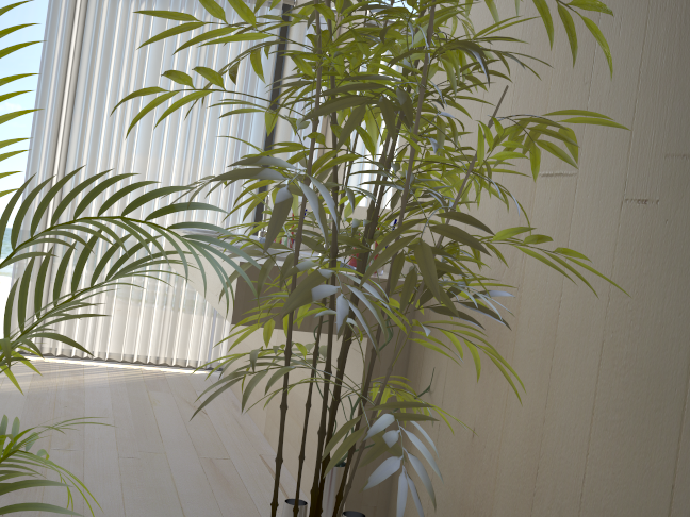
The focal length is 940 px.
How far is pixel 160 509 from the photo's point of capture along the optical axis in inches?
112

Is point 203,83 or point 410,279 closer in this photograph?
point 410,279

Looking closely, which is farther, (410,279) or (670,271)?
(670,271)

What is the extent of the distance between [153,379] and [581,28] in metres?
3.34

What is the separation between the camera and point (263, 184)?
69.4 inches

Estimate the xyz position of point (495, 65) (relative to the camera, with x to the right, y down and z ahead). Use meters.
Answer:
(0.39, -0.50, 2.40)

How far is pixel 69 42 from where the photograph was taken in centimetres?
478

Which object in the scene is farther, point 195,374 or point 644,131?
point 195,374

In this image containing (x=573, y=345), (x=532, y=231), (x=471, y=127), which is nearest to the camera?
(x=573, y=345)

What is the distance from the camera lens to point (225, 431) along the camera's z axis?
390 centimetres

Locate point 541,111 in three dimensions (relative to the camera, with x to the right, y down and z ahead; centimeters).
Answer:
(45, -33, 212)

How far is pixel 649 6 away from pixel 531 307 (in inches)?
26.8

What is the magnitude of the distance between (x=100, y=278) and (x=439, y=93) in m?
3.77

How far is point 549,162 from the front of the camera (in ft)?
6.75

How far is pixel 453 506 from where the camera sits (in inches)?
92.2

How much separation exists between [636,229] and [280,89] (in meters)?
3.72

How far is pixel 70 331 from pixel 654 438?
384cm

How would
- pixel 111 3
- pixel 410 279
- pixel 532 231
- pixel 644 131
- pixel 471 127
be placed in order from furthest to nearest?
pixel 111 3 > pixel 471 127 > pixel 532 231 > pixel 644 131 > pixel 410 279

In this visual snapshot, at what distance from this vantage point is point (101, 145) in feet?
16.0

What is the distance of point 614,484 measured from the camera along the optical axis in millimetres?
1684

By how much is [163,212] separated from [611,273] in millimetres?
852

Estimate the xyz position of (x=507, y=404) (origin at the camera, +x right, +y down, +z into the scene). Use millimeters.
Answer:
(364, 327, 2120)

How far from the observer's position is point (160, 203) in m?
5.02
